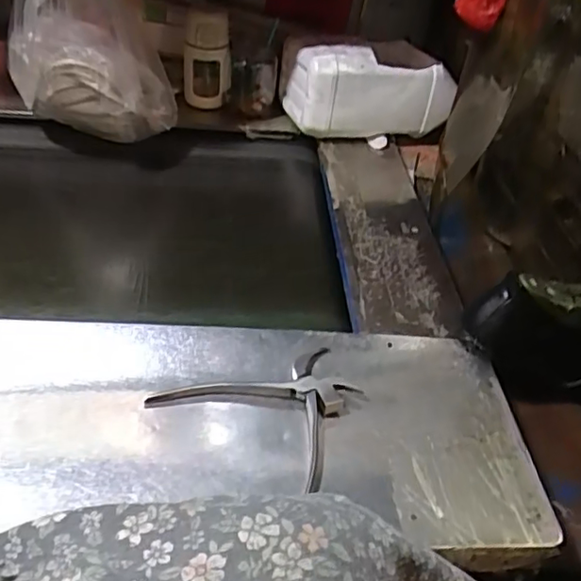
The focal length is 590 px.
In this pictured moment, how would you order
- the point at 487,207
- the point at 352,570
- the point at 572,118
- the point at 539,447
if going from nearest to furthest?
the point at 352,570 → the point at 539,447 → the point at 572,118 → the point at 487,207

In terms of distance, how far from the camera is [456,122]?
0.970m

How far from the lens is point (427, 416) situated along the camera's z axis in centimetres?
54.7

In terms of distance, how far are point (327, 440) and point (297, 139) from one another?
61.4 cm

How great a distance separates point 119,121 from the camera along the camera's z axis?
2.713 ft

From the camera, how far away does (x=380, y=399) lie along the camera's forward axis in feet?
1.825

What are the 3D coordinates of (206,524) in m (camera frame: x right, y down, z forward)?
(-0.046, 0.127, 0.320)

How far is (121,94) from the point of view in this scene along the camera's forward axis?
2.524 feet

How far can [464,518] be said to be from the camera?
1.552 ft

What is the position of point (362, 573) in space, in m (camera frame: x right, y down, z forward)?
(0.040, 0.156, 0.325)

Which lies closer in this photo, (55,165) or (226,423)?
(226,423)

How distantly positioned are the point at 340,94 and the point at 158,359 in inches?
22.07

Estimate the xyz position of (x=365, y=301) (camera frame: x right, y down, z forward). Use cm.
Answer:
(8.5, 1.2, 67.1)

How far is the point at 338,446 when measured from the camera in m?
0.515

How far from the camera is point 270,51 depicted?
96.5 cm

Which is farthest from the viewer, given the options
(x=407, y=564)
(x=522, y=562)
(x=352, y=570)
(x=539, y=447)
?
(x=539, y=447)

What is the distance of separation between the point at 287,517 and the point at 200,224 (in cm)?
54.6

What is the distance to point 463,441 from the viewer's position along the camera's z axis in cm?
53.1

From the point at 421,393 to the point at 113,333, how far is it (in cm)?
30.5

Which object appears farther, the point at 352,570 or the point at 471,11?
the point at 471,11

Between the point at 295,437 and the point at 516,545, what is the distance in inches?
7.61

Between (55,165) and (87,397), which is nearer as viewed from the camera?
(87,397)

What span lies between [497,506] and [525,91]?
23.64 inches
